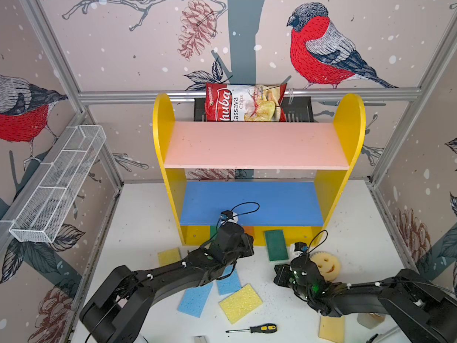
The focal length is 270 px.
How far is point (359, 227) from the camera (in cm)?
106.9
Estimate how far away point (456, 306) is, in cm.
46.8
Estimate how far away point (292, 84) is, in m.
0.927
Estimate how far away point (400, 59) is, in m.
0.877
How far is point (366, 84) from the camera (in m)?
0.941
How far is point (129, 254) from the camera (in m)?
0.995
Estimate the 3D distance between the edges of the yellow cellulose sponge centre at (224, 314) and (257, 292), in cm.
12.6
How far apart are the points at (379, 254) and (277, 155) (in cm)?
58.8
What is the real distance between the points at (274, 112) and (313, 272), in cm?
52.1
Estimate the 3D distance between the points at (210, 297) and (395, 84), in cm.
97.2
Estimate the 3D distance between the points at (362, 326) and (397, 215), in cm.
52.1
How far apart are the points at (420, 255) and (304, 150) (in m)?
0.630
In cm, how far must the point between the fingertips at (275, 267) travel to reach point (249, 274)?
9.6
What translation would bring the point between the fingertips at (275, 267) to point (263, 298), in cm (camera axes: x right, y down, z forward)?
-4.4, 9.3, -4.1
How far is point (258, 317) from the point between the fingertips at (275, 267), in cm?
17.4
